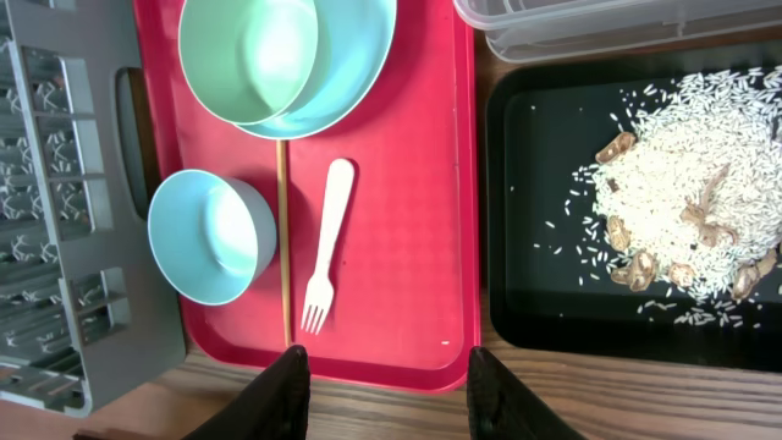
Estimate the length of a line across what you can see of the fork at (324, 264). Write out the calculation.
True span ≈ 16.1 cm
Edges: (313, 332), (343, 158)
Apparent span = √((343 − 313)² + (332 − 158)²) = 177 px
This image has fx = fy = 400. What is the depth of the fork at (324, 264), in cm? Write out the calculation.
Distance from the camera = focal length × true span ÷ apparent span = 400 × 16.1 ÷ 177 = 36.4 cm
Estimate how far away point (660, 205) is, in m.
0.259
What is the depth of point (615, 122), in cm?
26.2
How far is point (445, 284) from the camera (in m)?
0.323
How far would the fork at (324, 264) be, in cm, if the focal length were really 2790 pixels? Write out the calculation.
Distance from the camera = focal length × true span ÷ apparent span = 2790 × 16.1 ÷ 177 = 253.8 cm
